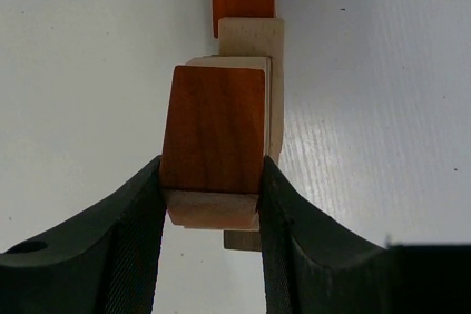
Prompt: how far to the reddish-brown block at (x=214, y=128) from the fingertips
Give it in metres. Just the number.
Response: 0.021

